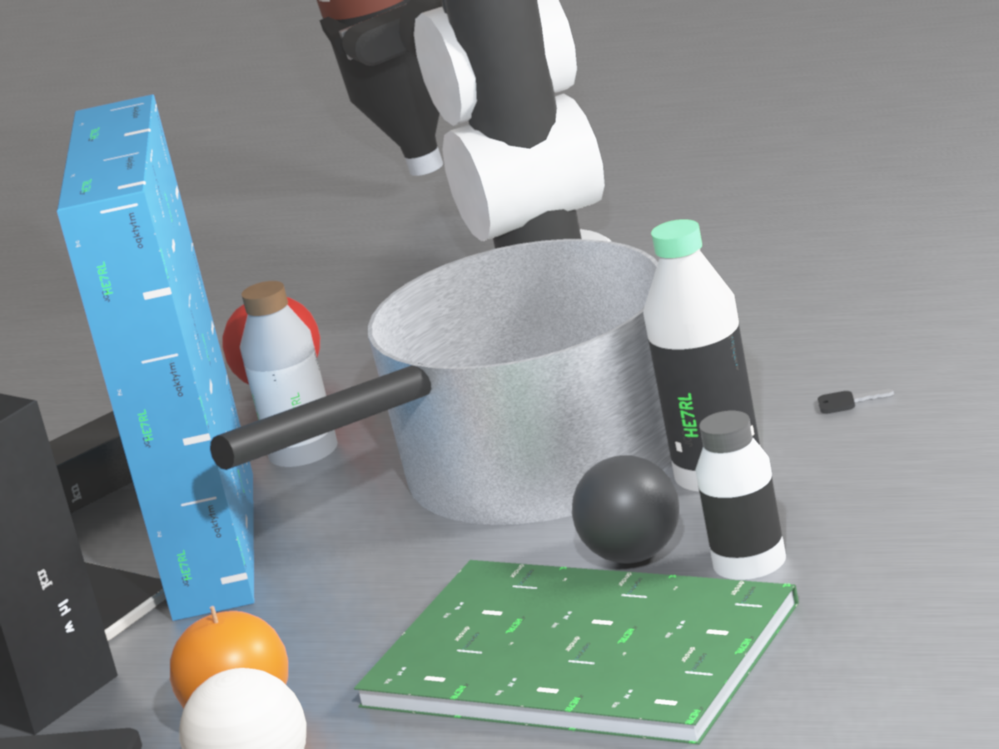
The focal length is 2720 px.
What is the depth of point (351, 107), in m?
2.61
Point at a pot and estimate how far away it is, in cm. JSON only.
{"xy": [504, 412], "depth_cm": 172.8}
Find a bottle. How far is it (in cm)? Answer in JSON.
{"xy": [281, 366], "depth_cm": 187.8}
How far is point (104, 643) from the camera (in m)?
1.67
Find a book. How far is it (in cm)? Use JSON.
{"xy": [581, 650], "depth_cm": 157.8}
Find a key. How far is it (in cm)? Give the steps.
Position in the image: (847, 399)
Edges: (818, 405), (893, 392)
Size in pixels = √((893 - 818)² + (405 - 392)²) = 76 px
Actual size ≈ 5.1 cm
Depth = focal length · actual size / size in pixels = 2720 · 5.1 / 76 = 182.5 cm
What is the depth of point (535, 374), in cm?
171.6
